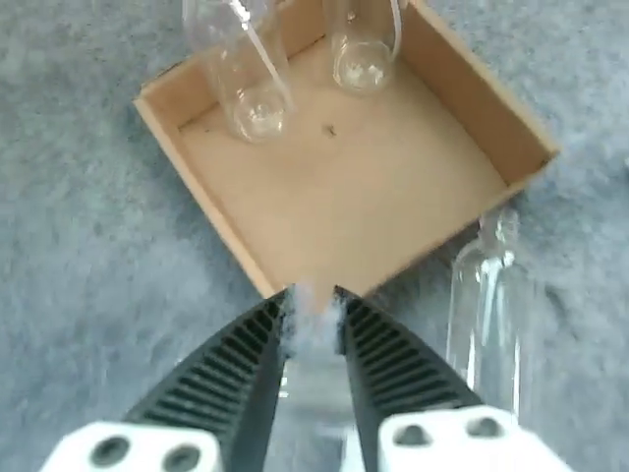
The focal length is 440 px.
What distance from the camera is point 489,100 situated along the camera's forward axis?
0.223 metres

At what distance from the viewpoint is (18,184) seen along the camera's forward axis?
0.270 m

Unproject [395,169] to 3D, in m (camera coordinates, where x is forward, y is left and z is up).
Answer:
(0.253, -0.046, 0.038)

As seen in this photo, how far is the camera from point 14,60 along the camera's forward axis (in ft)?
0.966

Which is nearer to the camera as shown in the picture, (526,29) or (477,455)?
(477,455)

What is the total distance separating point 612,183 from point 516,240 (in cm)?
6.3

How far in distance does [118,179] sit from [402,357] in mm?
223

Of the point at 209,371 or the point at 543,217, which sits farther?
the point at 543,217

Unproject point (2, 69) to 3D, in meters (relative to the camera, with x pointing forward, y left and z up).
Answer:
(0.293, 0.207, 0.111)

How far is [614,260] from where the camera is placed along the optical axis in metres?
0.232

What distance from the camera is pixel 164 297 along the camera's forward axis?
245 mm

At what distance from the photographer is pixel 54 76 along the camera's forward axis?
0.288m

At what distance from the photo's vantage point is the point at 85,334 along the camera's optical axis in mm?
242

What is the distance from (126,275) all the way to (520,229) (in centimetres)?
21.8

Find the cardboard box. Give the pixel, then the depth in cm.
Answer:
[364,206], 24.8 cm

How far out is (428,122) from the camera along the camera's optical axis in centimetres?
25.8

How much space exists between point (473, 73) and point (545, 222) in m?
0.088

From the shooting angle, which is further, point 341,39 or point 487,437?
point 341,39
